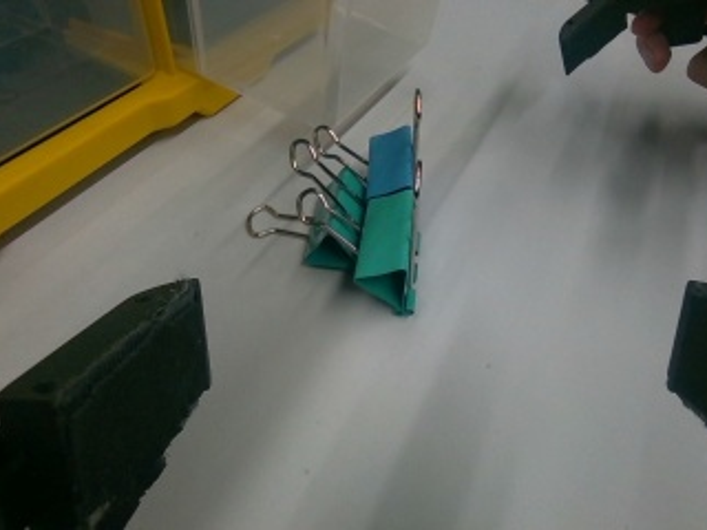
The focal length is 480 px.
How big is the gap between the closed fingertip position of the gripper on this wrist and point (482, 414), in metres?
0.072

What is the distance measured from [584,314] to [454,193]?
84 mm

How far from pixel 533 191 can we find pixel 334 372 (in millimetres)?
144

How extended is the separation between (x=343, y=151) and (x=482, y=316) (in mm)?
114

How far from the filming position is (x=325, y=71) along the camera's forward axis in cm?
19.4

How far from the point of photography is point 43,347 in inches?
6.66

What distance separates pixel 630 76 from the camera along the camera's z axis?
33.1cm

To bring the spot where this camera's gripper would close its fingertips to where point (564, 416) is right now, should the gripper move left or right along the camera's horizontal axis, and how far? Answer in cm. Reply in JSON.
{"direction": "right", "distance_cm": 5.5}

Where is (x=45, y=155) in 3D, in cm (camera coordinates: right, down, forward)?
(-11.5, -4.1, 18.9)

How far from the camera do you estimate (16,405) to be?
0.056m

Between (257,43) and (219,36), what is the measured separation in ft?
0.060

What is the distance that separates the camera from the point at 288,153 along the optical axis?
243 millimetres

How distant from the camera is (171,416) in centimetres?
7.8

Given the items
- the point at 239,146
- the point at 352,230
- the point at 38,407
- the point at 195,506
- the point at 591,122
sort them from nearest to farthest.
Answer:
the point at 38,407
the point at 195,506
the point at 352,230
the point at 239,146
the point at 591,122

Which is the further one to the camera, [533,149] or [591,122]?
[591,122]

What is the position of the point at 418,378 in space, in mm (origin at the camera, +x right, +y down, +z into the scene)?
(24, 41, 170)

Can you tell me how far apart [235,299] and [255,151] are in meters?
0.089

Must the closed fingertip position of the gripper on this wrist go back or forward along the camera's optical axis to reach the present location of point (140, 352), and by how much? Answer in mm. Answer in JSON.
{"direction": "back", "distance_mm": 42}

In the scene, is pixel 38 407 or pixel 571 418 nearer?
pixel 38 407

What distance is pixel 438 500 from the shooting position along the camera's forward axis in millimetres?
145

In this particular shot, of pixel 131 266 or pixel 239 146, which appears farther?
pixel 239 146

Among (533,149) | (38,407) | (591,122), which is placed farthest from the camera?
(591,122)

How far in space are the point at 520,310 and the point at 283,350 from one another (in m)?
0.096

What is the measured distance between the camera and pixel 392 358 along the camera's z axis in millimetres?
175

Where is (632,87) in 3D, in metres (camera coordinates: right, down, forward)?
(0.197, -0.126, 0.320)

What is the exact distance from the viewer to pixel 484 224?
0.223 meters

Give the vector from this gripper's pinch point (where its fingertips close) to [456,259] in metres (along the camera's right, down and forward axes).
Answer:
(0.026, -0.010, 0.095)
